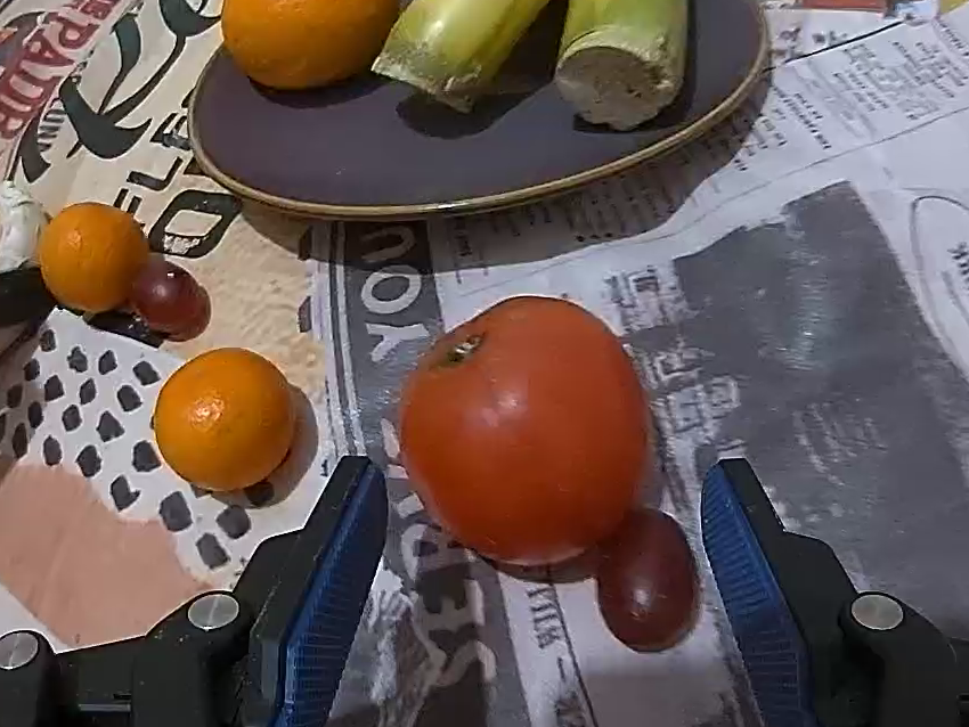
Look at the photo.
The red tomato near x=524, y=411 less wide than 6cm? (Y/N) Y.
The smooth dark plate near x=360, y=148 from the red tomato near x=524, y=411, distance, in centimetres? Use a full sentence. Taking depth into account, the smooth dark plate near x=360, y=148 and the red tomato near x=524, y=411 are 12.5cm apart.
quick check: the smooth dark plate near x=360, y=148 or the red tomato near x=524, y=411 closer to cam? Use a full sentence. Comparing how far the smooth dark plate near x=360, y=148 and the red tomato near x=524, y=411 are from the camera, the nearer is the red tomato.
